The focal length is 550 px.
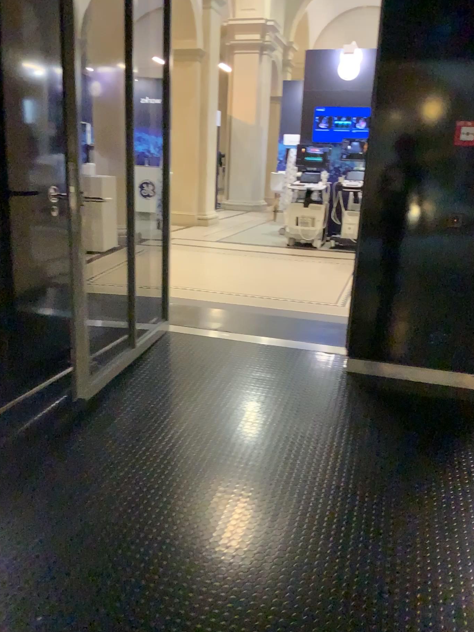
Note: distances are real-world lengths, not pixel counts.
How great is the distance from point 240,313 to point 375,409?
6.13 feet

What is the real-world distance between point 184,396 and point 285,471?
0.87m

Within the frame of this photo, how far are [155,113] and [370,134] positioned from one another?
1.45m

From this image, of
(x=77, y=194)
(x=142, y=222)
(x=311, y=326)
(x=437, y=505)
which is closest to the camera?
(x=437, y=505)

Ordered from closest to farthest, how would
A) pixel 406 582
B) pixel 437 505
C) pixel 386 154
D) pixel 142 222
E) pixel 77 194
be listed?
pixel 406 582
pixel 437 505
pixel 77 194
pixel 386 154
pixel 142 222

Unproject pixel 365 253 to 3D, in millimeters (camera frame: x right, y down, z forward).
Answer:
(789, -383, 3379)

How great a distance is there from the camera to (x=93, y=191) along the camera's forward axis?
9.09 feet

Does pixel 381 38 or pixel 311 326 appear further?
pixel 311 326

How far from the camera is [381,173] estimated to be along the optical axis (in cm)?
318

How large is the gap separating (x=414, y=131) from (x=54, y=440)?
2519mm

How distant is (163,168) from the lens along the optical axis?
382 centimetres

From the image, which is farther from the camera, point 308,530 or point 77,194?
point 77,194

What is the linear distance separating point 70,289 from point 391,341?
194 cm

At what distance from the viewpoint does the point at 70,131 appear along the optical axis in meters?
2.49

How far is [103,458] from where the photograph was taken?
2530 mm

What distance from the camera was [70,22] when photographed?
2.37m

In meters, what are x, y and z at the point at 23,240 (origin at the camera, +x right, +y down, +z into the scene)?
(-1.02, -0.36, 2.61)

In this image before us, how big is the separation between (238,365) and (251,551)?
1.67 meters

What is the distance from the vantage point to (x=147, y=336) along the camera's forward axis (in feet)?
12.3

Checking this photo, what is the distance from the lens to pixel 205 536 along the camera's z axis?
2.08 metres

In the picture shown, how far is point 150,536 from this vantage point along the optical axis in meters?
2.07

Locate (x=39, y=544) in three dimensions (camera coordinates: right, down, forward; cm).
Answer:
(-72, 83, 201)

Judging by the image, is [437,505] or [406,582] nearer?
[406,582]
